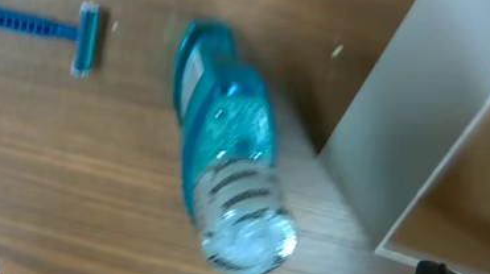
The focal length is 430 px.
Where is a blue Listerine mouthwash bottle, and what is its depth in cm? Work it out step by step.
Location: (225, 111)
Endpoints: (182, 156), (275, 139)
Apparent span = √((275 - 182)² + (156 - 139)²) = 95 px
Actual span ≈ 3.8 cm
Distance = focal length · actual span / apparent span = 430 · 3.8 / 95 = 17.2 cm
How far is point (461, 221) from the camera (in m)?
0.358
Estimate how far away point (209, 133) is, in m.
0.165
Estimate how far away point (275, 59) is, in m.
0.294
